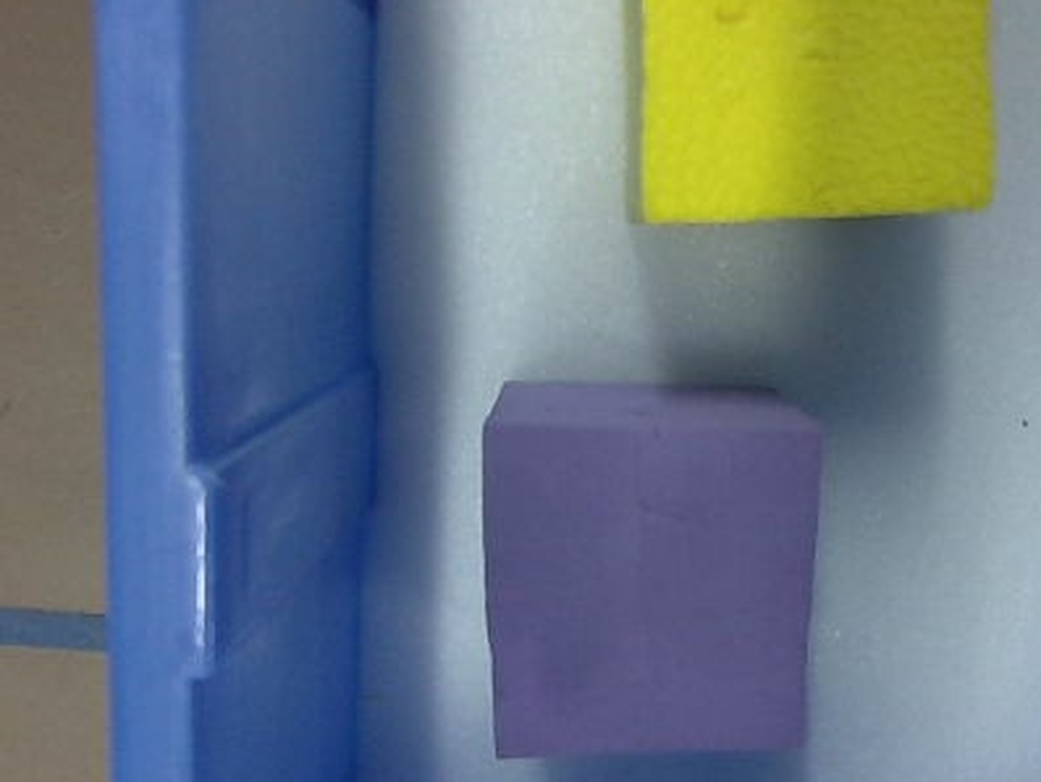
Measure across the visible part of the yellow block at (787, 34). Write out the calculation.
Actual size: about 5.7 cm
Opposite edges: (641, 34), (992, 34)
Apparent size = 992 - 641 = 351 px
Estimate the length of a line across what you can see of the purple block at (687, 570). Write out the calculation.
Actual size: about 5.7 cm
Opposite edges: (486, 570), (814, 570)
Apparent size = 814 - 486 = 328 px
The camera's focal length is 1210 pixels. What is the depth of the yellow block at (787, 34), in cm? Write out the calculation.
Depth = focal length * actual size / apparent size = 1210 * 5.7 / 351 = 19.6 cm
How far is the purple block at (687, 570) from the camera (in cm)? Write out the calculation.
Depth = focal length * actual size / apparent size = 1210 * 5.7 / 328 = 21.0 cm
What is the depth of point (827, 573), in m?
0.278
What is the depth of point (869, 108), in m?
0.199
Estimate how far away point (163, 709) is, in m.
0.167
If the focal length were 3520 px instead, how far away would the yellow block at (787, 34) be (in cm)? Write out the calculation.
Depth = focal length * actual size / apparent size = 3520 * 5.7 / 351 = 57.2 cm
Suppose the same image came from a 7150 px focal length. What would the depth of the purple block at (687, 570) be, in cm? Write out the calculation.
Depth = focal length * actual size / apparent size = 7150 * 5.7 / 328 = 124.3 cm
